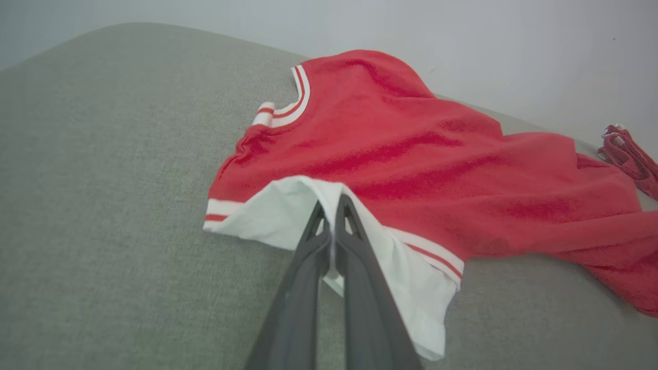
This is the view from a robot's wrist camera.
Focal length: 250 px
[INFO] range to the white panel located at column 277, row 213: 0.133 m
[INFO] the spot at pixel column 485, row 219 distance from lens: 0.182 m
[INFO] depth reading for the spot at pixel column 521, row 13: 0.503 m
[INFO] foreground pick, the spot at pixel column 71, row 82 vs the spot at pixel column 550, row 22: the spot at pixel column 71, row 82
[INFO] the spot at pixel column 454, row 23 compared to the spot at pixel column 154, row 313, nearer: the spot at pixel column 154, row 313
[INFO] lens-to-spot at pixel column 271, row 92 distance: 0.265 m
